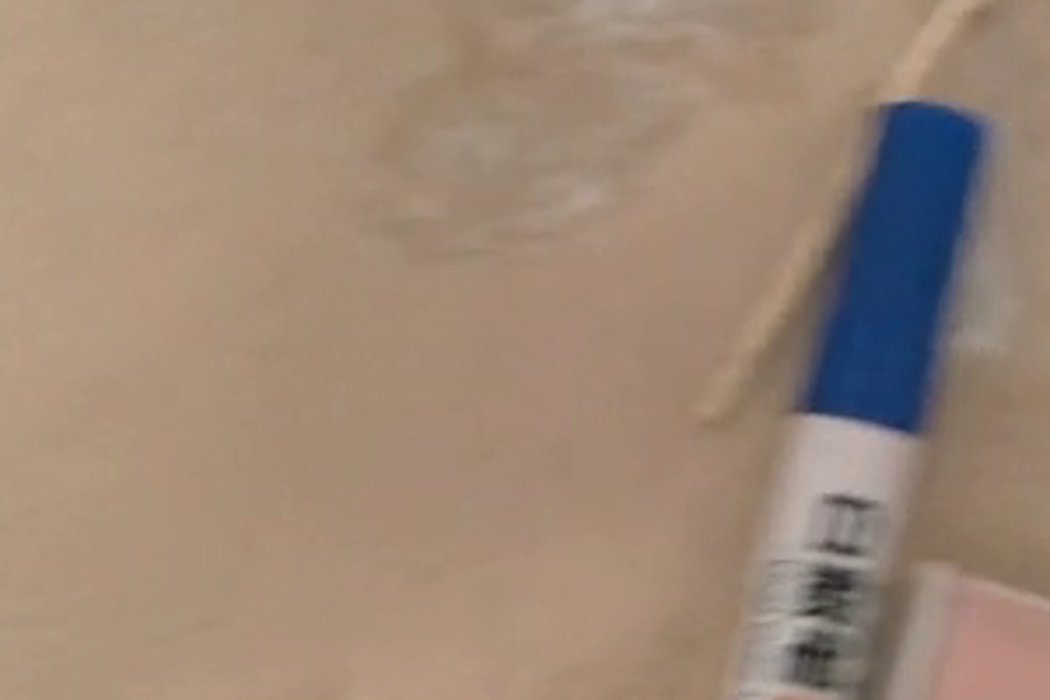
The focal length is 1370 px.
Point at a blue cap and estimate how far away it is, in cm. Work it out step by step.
Pixel: (894, 271)
Endpoints: (862, 418), (938, 105)
Apparent size = sqrt((938 - 862)^2 + (418 - 105)^2) = 322 px
Real size: about 3.4 cm
Distance = focal length * real size / apparent size = 1370 * 3.4 / 322 = 14.5 cm
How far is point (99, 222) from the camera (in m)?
0.168
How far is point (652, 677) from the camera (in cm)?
16.0
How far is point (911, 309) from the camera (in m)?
0.144
